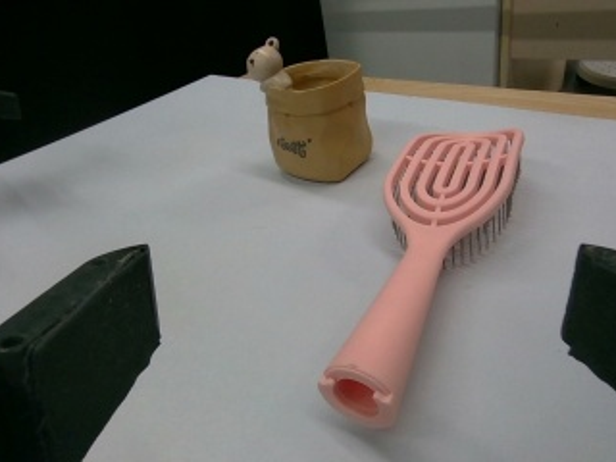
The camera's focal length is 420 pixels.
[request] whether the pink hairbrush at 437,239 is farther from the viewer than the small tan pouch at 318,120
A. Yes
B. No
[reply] B
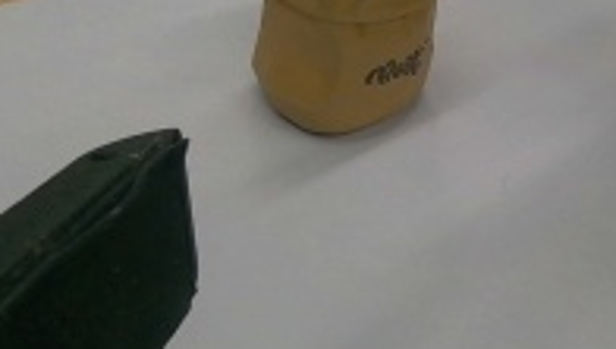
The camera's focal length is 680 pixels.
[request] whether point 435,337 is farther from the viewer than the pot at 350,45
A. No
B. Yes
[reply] A
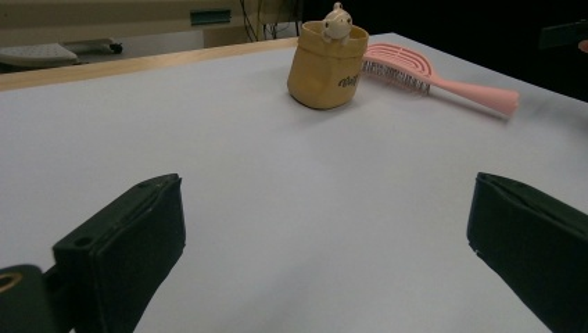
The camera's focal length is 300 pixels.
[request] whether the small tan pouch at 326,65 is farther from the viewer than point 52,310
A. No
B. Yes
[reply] B
